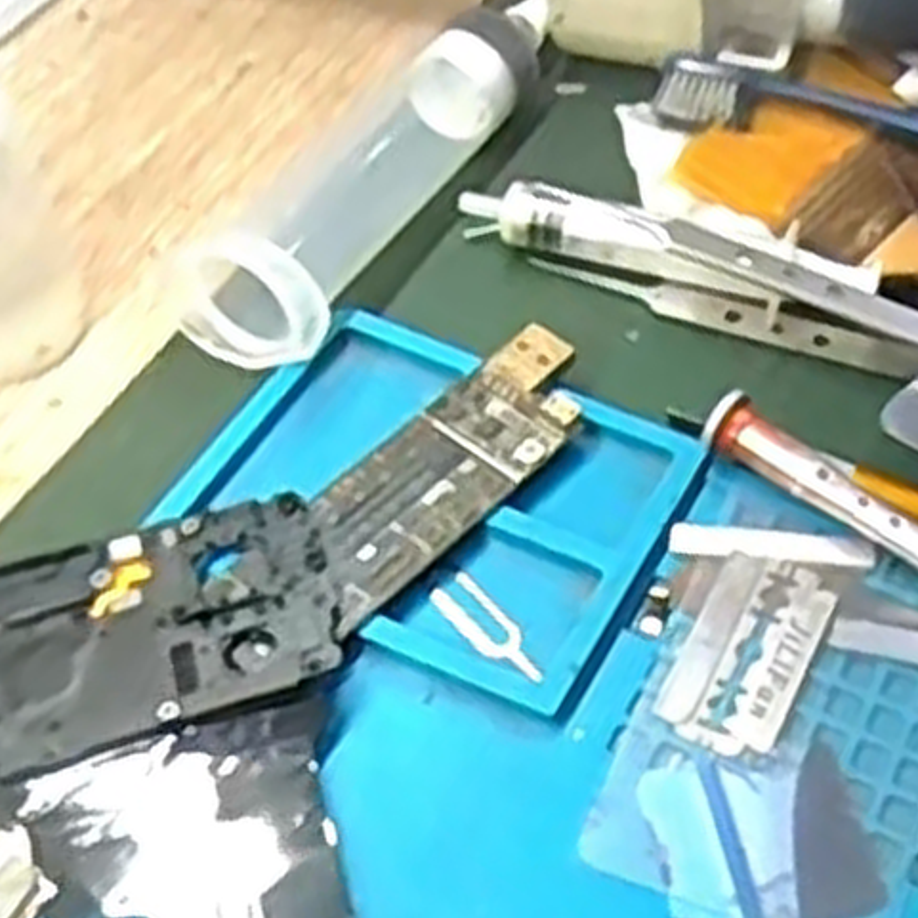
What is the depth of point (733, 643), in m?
0.275
